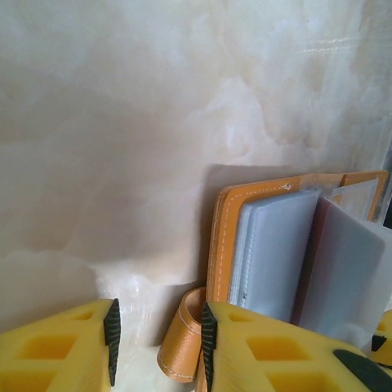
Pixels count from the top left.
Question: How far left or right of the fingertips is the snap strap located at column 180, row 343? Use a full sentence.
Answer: Compared with the fingertips, the snap strap located at column 180, row 343 sits off to the side by 0.007 m to the right.

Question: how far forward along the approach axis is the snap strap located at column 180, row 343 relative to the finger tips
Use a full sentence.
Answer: Along the gripper's pointing direction, the snap strap located at column 180, row 343 lies ahead of the fingertips by 0.009 m.

